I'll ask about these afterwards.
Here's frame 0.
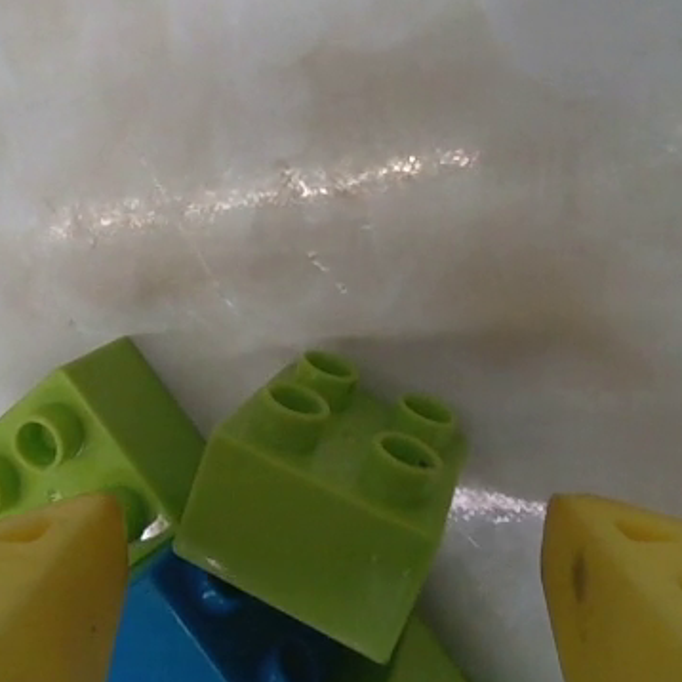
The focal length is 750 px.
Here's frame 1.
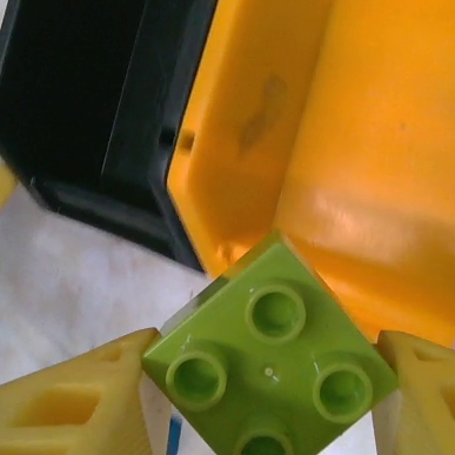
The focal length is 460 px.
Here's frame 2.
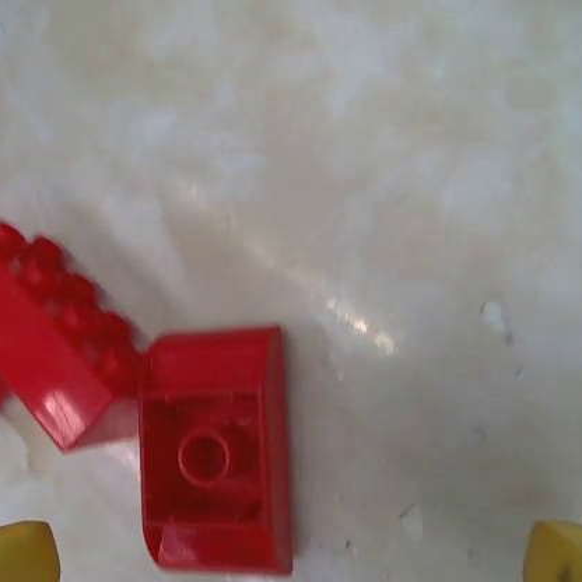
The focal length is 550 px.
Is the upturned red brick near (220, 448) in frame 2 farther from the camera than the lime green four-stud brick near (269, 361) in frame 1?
yes
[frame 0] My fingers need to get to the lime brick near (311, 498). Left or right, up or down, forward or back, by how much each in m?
0.003 meters to the left; 0.003 meters up; 0.003 meters forward
